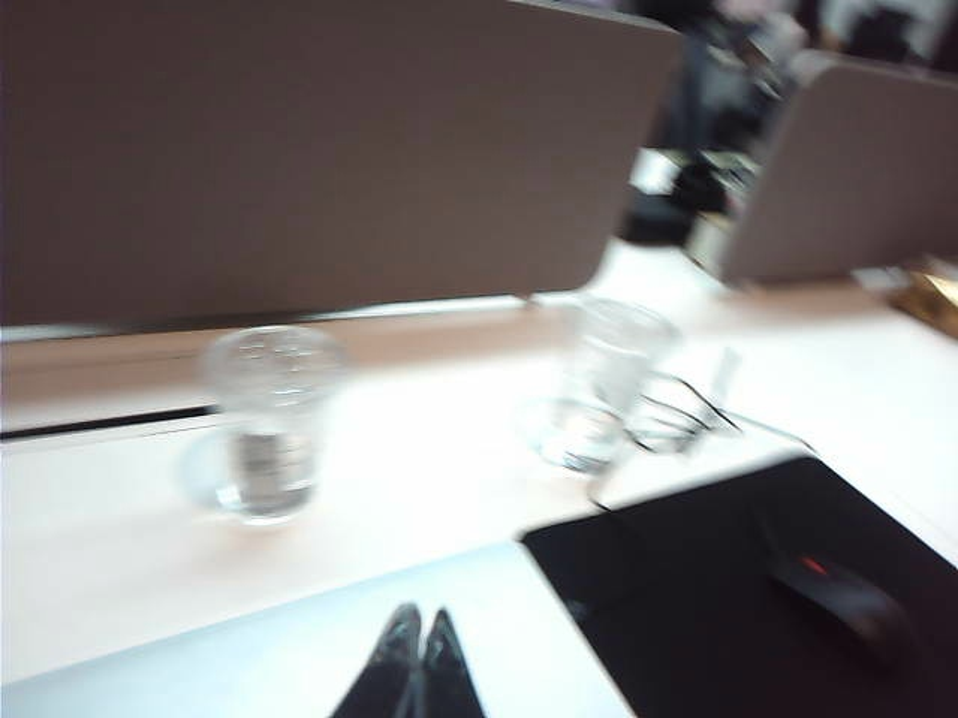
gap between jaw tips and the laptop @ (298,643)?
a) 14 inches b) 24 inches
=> a) 14 inches
